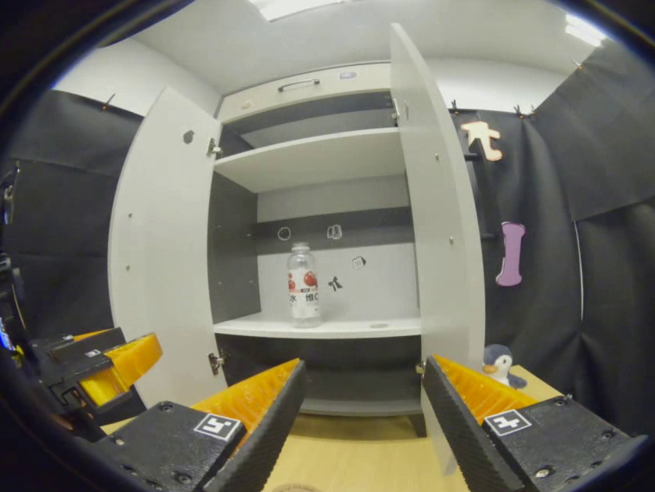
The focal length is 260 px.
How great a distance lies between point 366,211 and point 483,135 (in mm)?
753

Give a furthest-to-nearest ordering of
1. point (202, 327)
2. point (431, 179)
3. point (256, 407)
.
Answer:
point (202, 327) > point (431, 179) > point (256, 407)

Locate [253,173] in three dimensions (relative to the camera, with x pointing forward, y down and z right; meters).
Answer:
(0.659, -0.231, -0.210)

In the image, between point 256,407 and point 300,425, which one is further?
point 300,425

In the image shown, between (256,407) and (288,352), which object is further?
(288,352)

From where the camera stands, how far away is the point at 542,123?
73.4 cm

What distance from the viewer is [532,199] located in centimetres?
79.1

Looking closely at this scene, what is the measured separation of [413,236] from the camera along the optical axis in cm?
72.1

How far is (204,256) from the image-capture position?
1.834ft

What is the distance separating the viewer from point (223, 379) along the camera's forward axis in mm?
533

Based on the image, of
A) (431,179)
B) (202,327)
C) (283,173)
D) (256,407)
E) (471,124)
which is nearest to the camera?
(256,407)

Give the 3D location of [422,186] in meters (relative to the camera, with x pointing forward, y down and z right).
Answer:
(0.316, -0.095, 0.128)

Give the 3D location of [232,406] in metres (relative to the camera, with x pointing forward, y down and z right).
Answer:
(0.086, 0.080, -0.046)

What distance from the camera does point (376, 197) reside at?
0.757 metres

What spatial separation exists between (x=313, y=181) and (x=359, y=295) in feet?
1.406

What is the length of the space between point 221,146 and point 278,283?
1.715ft

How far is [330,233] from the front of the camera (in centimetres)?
79.3

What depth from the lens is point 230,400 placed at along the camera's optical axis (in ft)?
0.298

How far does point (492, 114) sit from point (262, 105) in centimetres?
108.6

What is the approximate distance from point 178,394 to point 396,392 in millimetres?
550

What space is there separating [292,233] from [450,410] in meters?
0.774

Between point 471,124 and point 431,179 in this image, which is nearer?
point 431,179

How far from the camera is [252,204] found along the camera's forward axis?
32.08 inches
